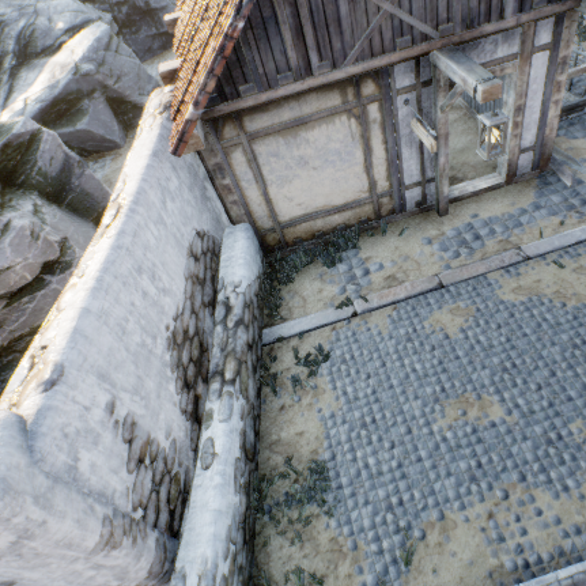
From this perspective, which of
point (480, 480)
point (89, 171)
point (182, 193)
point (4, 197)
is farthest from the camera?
point (89, 171)

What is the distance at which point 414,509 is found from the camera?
492 centimetres

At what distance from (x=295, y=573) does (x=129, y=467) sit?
213cm

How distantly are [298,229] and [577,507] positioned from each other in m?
5.53

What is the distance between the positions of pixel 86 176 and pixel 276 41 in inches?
225

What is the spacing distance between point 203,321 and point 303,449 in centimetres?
214

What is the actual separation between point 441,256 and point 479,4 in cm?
365

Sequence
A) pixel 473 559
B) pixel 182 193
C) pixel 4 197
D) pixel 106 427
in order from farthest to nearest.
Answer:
pixel 4 197
pixel 182 193
pixel 473 559
pixel 106 427

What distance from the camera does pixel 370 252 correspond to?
759 cm

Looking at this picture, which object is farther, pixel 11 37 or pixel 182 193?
pixel 11 37

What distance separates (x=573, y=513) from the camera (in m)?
4.45

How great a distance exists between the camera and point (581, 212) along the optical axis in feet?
22.6

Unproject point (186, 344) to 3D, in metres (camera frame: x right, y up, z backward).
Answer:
(-1.26, -0.61, -5.53)

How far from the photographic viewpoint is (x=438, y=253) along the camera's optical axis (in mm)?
7156

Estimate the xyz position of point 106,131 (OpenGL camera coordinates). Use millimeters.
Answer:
(-5082, 4517, -12303)

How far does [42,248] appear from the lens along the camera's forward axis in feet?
23.3

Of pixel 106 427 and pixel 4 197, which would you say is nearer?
pixel 106 427

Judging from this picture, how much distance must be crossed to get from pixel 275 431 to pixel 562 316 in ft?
14.1

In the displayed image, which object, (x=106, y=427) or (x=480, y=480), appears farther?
(x=480, y=480)

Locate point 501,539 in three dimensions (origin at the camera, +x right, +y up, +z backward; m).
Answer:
(2.18, -2.54, -4.51)

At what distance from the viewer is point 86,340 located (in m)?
3.78

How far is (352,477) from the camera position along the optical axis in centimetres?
532

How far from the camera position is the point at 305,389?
6.24 metres
